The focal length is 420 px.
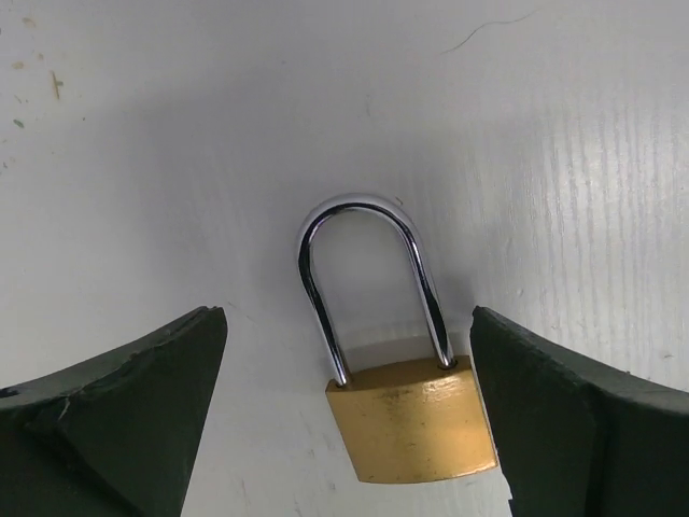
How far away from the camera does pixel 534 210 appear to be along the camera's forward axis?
0.447 feet

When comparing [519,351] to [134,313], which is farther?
[134,313]

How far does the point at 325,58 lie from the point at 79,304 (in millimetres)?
147

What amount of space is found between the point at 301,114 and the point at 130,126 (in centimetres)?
6.4

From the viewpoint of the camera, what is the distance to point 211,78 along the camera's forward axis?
141 millimetres

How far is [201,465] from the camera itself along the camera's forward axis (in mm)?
204

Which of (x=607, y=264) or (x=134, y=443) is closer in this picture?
(x=134, y=443)

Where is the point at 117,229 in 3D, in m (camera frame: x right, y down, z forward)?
(-0.091, -0.013, 0.167)

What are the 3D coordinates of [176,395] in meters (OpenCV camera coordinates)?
(-0.044, 0.034, 0.108)

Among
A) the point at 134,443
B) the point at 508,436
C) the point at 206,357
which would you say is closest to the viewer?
the point at 134,443

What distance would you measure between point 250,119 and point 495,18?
8.2cm

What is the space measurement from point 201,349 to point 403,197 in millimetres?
80

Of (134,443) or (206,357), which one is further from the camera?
(206,357)

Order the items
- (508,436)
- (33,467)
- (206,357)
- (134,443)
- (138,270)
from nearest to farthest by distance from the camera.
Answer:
(33,467), (134,443), (508,436), (206,357), (138,270)

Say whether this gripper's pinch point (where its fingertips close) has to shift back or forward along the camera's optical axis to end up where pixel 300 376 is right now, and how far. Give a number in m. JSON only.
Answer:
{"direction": "forward", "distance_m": 0.026}

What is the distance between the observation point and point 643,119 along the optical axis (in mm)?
122

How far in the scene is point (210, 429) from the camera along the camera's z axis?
19.5 centimetres

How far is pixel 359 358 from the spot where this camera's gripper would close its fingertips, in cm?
2.7

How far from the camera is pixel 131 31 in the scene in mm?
140

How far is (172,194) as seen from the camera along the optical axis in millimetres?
157

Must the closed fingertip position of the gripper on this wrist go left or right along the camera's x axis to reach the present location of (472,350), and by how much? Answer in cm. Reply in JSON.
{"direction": "right", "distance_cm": 4.3}

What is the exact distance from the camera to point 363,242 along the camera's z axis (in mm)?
151

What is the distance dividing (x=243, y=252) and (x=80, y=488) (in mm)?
99

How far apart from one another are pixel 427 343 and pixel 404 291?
0.02m

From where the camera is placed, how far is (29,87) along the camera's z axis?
0.504 feet

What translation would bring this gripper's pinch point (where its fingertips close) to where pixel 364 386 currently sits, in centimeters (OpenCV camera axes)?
(0.7, 2.8, 0.8)

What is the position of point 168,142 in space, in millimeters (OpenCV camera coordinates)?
(-64, -43, 151)
